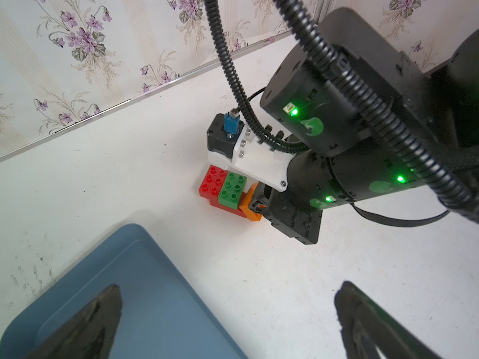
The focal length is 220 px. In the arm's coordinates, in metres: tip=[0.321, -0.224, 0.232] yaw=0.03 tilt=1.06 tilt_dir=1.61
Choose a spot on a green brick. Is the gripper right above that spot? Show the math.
Green brick: at (231, 193)
Spot straight below the gripper: (233, 315)
Gap right in the picture ≈ -0.004 m
Gap up in the picture ≈ 0.145 m
Picture right, in the arm's axes = (cos(yaw), sin(yaw)) = (cos(0.03), sin(0.03)) = (1.000, 0.030)
Picture up, in the arm's axes = (-sin(yaw), cos(yaw)) = (-0.030, 1.000)
Move = gap right · picture right + gap up · picture up = -0.004 · (1.000, 0.030) + 0.145 · (-0.030, 1.000) = (-0.008, 0.145) m
Target = tip + move = (0.321, -0.224) + (-0.008, 0.145) = (0.313, -0.079) m
Length of the move = √((-0.008)² + 0.145²) = 0.145 m
Lined up (within 0.02 m)? 0.145 ≥ 0.02, so no
